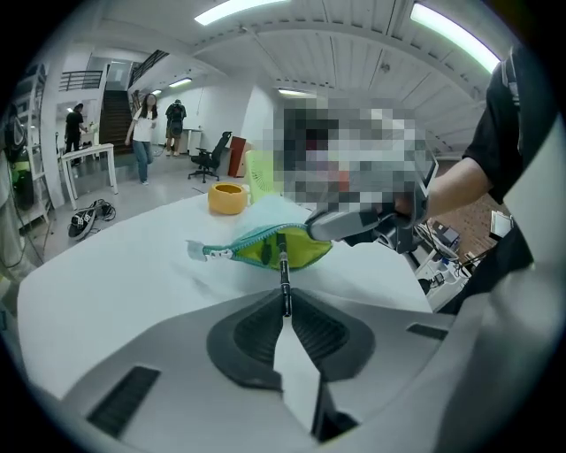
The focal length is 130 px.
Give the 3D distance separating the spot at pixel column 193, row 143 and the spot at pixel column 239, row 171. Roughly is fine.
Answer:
162 centimetres
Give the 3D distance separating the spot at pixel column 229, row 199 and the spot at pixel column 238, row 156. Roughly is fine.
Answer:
325 centimetres
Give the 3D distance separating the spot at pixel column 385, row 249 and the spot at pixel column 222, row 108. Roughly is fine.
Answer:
417 centimetres
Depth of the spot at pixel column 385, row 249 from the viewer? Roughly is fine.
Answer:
40 centimetres
